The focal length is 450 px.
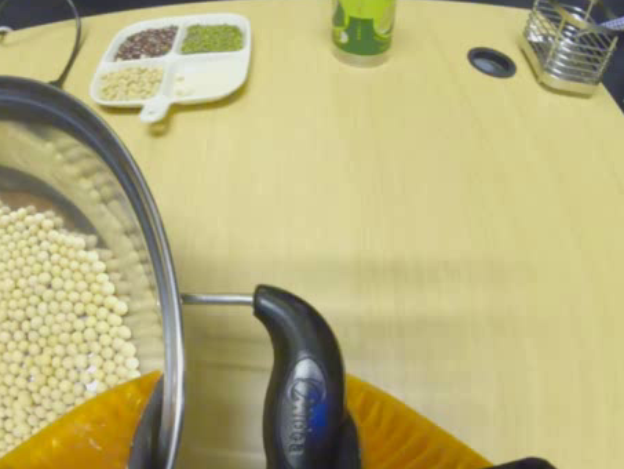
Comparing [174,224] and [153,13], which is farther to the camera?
[153,13]

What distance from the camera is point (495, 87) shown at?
1.307 ft

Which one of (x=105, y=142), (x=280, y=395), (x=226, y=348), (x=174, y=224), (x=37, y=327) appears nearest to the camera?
(x=280, y=395)

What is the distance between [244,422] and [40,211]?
0.579 ft

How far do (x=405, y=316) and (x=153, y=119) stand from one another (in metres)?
0.265

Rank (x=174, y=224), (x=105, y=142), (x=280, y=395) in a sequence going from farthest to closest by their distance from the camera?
(x=174, y=224) → (x=105, y=142) → (x=280, y=395)

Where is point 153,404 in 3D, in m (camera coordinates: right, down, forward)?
(-0.042, 0.055, 0.111)

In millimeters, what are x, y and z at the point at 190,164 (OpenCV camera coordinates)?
(-97, -63, 343)

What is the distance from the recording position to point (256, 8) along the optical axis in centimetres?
47.8

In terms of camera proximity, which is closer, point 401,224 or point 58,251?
point 58,251

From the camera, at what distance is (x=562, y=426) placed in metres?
0.231

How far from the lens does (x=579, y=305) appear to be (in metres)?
0.276

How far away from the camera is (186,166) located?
0.342 m

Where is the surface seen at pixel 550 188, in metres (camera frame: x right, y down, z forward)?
(0.201, -0.039, 0.331)

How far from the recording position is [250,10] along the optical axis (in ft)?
1.557

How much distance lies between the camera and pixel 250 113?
374mm

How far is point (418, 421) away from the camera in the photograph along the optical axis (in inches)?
4.38

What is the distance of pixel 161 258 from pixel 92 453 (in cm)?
6.6

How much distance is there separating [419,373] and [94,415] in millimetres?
200

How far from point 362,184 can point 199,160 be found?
0.435ft

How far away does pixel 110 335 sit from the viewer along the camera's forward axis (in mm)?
180

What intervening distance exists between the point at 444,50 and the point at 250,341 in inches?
15.29

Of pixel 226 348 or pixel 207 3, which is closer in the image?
pixel 226 348
